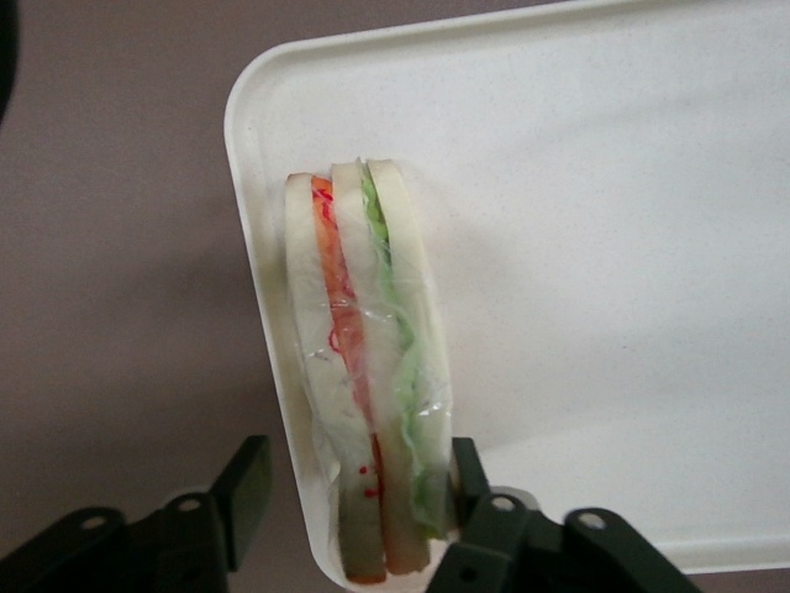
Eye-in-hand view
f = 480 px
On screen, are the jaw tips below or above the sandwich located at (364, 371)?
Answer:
below
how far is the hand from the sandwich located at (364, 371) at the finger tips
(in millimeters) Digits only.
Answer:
36
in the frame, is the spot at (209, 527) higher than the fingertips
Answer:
no
